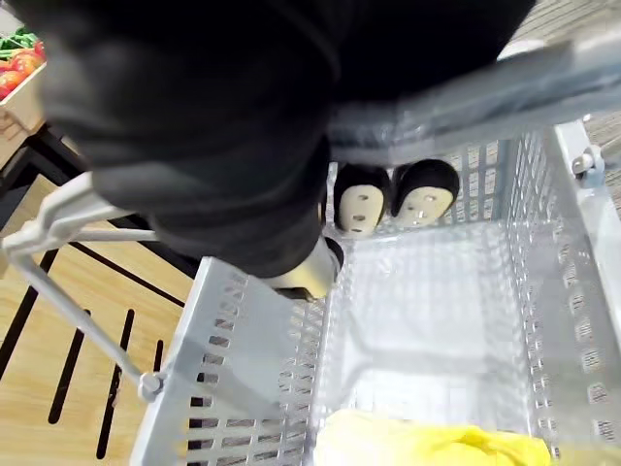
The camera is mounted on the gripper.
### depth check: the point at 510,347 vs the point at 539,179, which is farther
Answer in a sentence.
Of the point at 510,347 and the point at 539,179, the one with the larger depth is the point at 510,347.

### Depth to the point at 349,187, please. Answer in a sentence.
The point at 349,187 lies at roughly 9.0 cm from the camera.

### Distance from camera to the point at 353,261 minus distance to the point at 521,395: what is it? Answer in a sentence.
Measured from the camera, the point at 353,261 sits behind the point at 521,395 by 13.8 cm.

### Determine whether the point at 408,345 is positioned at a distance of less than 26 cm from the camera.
No

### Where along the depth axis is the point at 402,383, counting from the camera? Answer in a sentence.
The camera is separated from the point at 402,383 by 32.0 cm.

